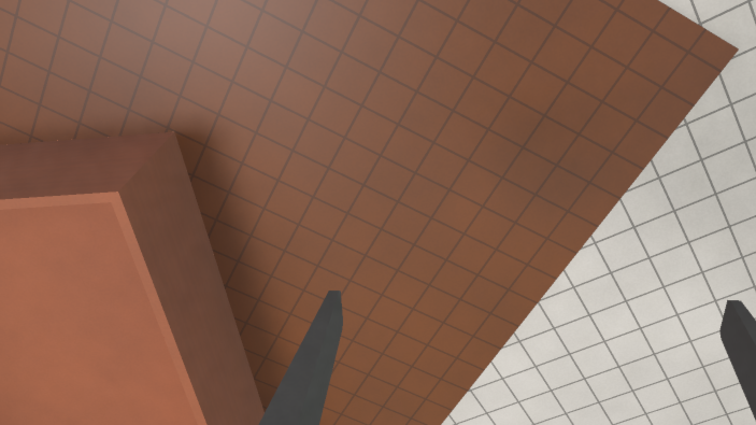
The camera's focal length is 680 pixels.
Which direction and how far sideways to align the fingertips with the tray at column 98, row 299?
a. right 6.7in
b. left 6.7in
b.
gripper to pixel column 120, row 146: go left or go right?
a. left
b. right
a.
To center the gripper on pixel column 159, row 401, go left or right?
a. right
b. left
b.
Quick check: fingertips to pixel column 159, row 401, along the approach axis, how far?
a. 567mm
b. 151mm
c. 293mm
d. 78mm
d.
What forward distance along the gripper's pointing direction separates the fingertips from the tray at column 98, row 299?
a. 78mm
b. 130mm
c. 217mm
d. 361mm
a.
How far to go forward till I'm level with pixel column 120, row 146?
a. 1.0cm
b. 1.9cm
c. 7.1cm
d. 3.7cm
c.
